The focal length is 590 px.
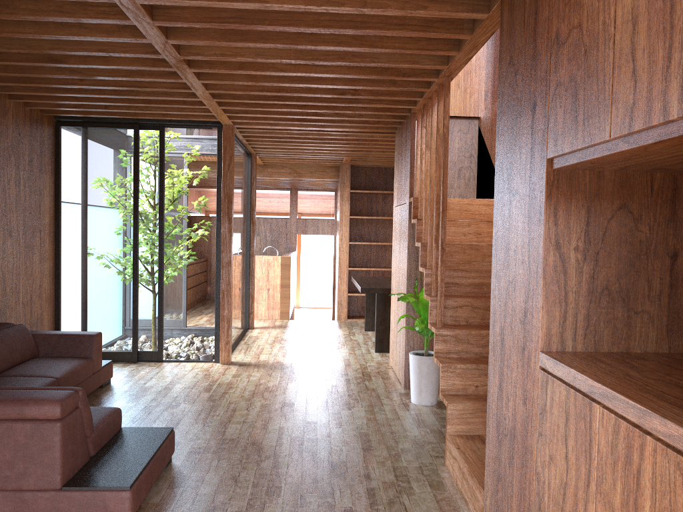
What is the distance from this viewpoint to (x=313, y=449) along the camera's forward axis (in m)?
3.54

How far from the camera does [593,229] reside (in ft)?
6.48

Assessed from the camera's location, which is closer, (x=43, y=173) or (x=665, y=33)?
(x=665, y=33)

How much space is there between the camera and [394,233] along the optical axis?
5.74 m

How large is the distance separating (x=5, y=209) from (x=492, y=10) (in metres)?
4.02

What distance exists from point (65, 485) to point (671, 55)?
2693mm

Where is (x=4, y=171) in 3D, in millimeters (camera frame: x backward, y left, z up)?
(-4662, 2735, 692)

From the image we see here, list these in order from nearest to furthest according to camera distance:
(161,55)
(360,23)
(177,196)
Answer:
1. (360,23)
2. (161,55)
3. (177,196)

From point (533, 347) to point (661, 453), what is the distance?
764 mm

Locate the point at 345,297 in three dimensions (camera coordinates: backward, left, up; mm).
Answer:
(-8677, 88, -552)

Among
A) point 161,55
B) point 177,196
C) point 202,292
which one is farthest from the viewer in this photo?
point 202,292

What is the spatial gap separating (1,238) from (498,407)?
4.09m

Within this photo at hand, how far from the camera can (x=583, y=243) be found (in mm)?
1976

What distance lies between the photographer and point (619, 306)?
1.99 metres

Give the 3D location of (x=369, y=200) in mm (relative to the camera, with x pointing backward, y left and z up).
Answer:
(-9029, -285, 902)

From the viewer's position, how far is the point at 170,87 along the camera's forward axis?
4.23 meters

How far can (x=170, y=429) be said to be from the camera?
3284 millimetres

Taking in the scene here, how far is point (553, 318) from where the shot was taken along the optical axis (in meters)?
1.98

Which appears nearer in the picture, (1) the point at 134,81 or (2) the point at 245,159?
(1) the point at 134,81

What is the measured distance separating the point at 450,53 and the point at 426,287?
1.58 m

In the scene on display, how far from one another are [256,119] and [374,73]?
191cm

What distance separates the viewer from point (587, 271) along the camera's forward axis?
78.0 inches
